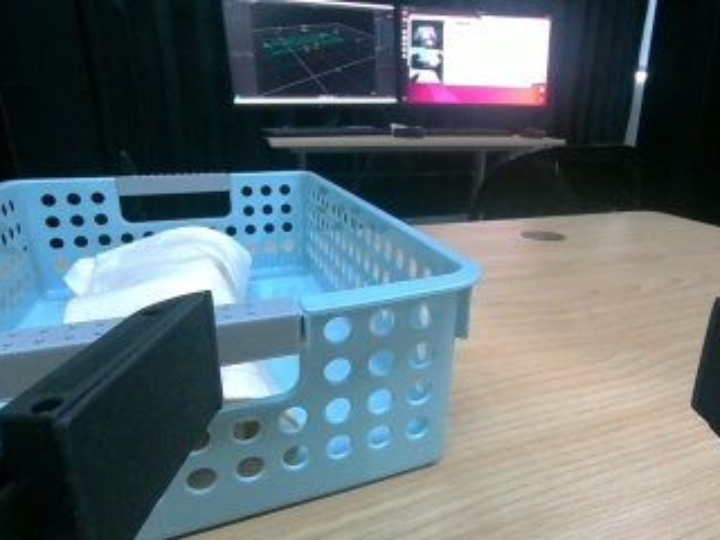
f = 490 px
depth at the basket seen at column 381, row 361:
6.9 inches
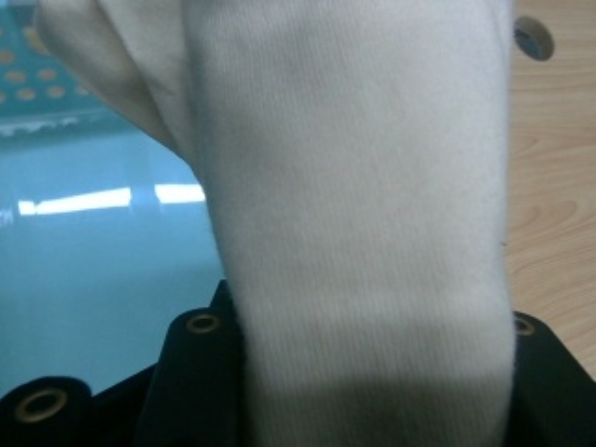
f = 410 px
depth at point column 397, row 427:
2.4 inches
